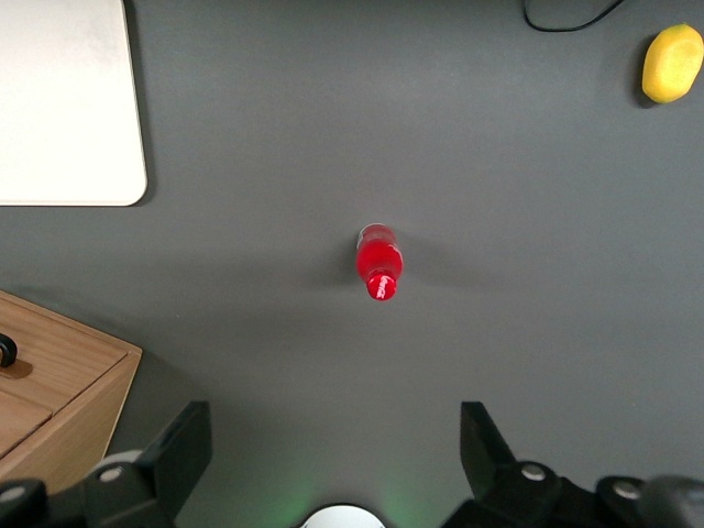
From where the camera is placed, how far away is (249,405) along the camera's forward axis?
65.4cm

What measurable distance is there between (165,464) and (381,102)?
1.643ft

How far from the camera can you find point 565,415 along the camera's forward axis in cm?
65.9

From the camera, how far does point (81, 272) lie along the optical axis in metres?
0.59

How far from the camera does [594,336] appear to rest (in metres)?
0.62

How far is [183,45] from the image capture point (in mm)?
516

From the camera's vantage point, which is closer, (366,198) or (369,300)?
(366,198)

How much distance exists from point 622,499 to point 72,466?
0.64m

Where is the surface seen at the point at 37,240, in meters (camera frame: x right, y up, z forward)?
(-0.443, 0.033, 0.583)

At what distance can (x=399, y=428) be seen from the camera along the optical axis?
665 mm

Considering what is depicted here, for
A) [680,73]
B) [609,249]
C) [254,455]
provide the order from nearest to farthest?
[680,73]
[609,249]
[254,455]

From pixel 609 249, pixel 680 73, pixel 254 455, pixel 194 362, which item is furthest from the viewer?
pixel 254 455

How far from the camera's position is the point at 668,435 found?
670mm

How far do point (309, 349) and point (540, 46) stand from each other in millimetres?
504

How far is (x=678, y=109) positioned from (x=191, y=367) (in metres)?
0.76

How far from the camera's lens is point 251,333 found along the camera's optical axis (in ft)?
2.04

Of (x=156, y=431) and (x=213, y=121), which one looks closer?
(x=213, y=121)

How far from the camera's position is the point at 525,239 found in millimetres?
581

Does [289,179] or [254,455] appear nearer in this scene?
[289,179]

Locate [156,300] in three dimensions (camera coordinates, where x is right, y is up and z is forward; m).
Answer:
(-0.288, -0.053, 0.607)

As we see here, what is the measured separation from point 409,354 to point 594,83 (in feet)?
1.43

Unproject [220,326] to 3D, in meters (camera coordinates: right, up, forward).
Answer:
(-0.199, -0.090, 0.617)

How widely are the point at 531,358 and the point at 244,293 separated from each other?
1.422 ft
